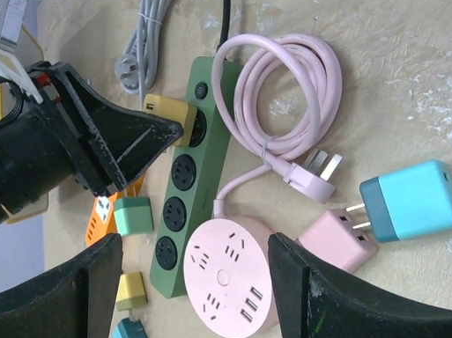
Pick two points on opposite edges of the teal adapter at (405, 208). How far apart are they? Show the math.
True size ≈ 4.0 cm
Edge pixels: (394, 172), (414, 236)
Size in the image = √((414 - 394)² + (236 - 172)²) = 67 px
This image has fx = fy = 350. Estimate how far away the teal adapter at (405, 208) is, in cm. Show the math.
Distance = focal length × true size / size in the image = 350 × 4.0 / 67 = 20.9 cm
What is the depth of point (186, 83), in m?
0.384
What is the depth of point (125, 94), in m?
0.479
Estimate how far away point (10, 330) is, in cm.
6.0
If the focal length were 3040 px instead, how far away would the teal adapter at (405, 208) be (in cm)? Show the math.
Distance = focal length × true size / size in the image = 3040 × 4.0 / 67 = 181.5 cm
